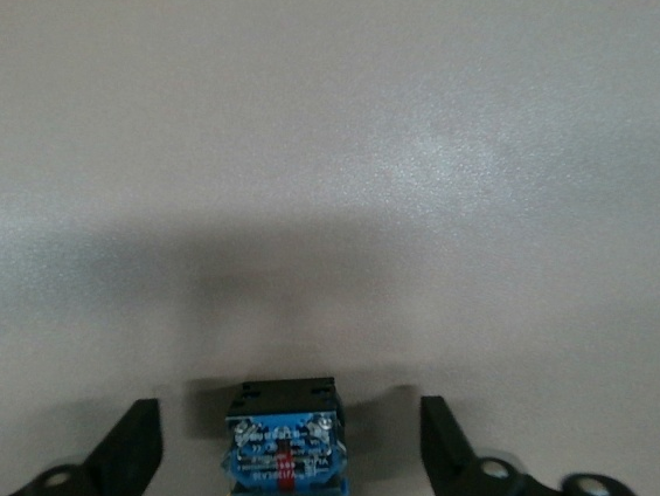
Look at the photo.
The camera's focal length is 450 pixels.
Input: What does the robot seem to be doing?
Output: Probably picking up or placing a small part
Input: Depth of the spot at pixel (x=227, y=171) from the viewer? Roughly is fine.
Output: About 149 mm.
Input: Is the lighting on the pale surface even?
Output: No, there is a bright glare toward the upper right and soft shadows lower down.
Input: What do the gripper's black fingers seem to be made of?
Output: They look like black plastic, though they could be painted metal.
Input: what depth is the spot at (x=282, y=441) at
Roughly is fine.
Output: Roughly 130 mm.
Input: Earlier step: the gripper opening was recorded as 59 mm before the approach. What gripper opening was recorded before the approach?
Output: The recorded gripper opening was 59 mm.
